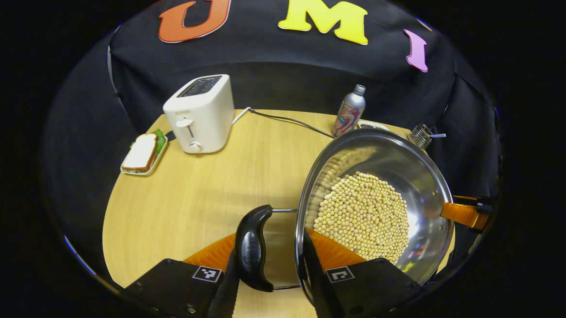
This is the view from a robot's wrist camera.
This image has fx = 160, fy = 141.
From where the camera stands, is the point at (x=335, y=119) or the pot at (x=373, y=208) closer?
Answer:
the pot at (x=373, y=208)
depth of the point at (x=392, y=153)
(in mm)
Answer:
~195mm
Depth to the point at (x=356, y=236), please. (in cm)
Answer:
~16.1cm
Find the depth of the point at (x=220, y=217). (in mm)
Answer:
~180mm
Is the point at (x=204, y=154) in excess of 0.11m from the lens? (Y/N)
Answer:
Y
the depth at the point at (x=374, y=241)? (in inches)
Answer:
~6.2in
